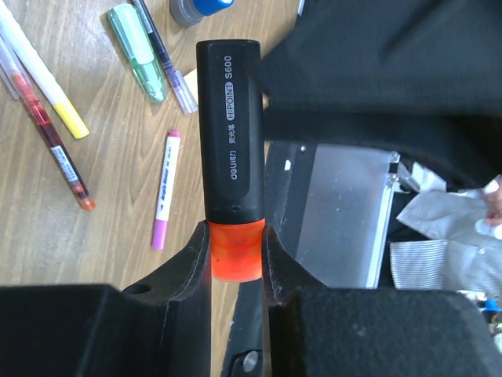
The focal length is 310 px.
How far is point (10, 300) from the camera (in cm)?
3.3
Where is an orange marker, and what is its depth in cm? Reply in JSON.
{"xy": [229, 133], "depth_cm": 12.2}
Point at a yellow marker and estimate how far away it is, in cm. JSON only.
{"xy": [47, 82], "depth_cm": 22.8}
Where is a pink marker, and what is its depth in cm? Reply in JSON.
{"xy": [165, 192], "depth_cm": 31.7}
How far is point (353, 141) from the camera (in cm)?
14.6
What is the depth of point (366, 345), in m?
0.030
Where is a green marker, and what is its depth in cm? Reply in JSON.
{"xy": [137, 51], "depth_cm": 27.4}
